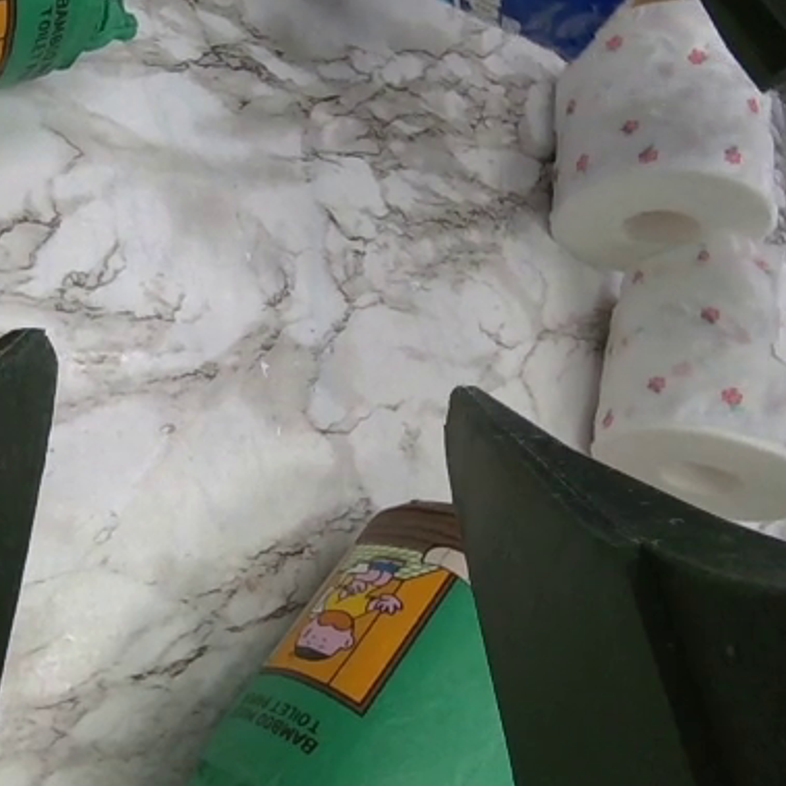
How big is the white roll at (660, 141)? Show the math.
Real size ≈ 13.2 cm
Endpoints: (655, 5), (665, 248)
Apparent size = sqrt((665 - 655)^2 + (248 - 5)^2) = 243 px
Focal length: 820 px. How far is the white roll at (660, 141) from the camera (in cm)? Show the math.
Distance from the camera = focal length * real size / apparent size = 820 * 13.2 / 243 = 44.5 cm
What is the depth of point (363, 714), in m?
0.23
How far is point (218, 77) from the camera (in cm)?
34.3
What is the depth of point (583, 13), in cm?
28.7
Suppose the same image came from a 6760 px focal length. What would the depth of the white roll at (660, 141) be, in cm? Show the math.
Distance from the camera = focal length * real size / apparent size = 6760 * 13.2 / 243 = 367.2 cm
